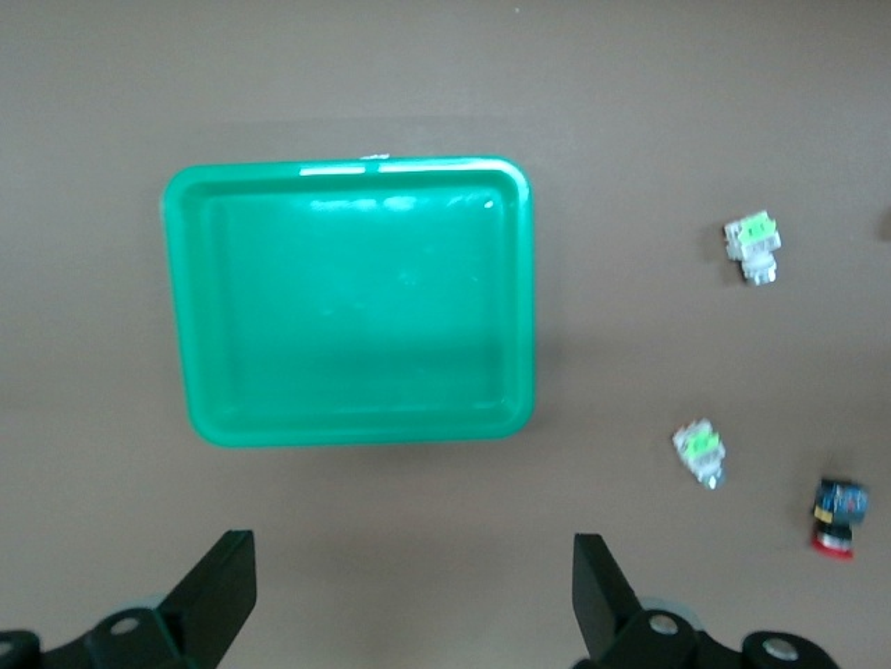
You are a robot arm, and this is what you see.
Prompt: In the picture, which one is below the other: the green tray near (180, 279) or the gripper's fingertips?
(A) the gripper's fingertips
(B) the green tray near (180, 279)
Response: (A) the gripper's fingertips

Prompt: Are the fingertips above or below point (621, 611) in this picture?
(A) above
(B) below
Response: (A) above

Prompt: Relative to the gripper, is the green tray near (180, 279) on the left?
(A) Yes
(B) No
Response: (A) Yes

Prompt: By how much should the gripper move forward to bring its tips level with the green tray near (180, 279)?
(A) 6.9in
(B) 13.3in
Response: (B) 13.3in

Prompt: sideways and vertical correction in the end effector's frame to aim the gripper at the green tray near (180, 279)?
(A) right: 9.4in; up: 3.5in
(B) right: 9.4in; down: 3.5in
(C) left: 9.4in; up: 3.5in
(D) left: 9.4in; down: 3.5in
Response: (C) left: 9.4in; up: 3.5in

